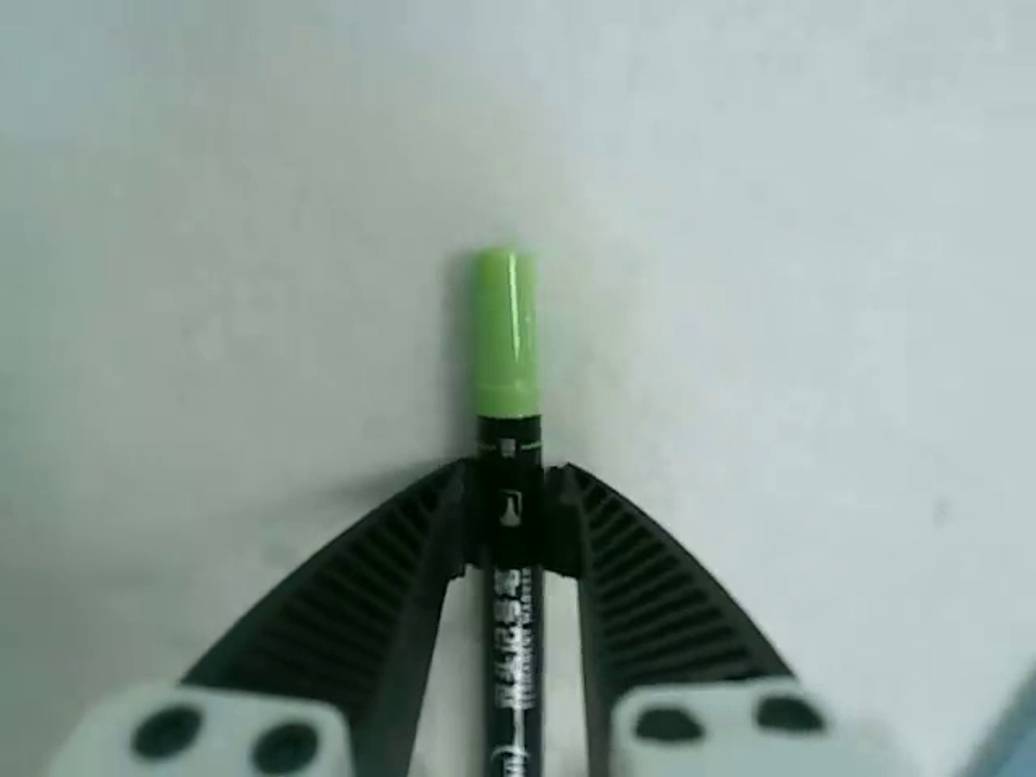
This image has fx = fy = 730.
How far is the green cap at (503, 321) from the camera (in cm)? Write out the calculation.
True size ≈ 2.9 cm
Edge pixels: (502, 248), (506, 418)
Size in the image = √((506 − 502)² + (418 − 248)²) = 170 px
Distance from the camera = focal length × true size ÷ size in the image = 730 × 2.9 ÷ 170 = 12.5 cm
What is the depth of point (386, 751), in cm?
8.7
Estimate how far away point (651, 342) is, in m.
0.131
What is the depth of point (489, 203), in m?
0.122
